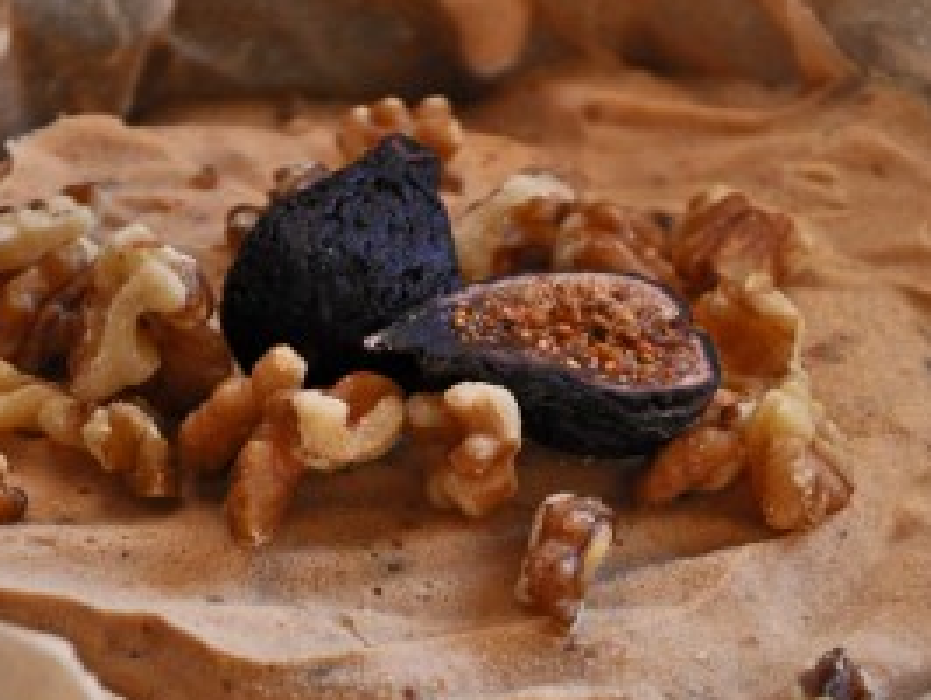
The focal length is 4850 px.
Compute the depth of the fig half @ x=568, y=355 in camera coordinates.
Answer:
644 mm
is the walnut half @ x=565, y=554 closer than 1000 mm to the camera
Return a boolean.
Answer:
true
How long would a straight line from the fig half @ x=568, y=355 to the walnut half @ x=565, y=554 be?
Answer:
36 mm
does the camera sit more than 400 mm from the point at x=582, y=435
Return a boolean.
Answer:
true
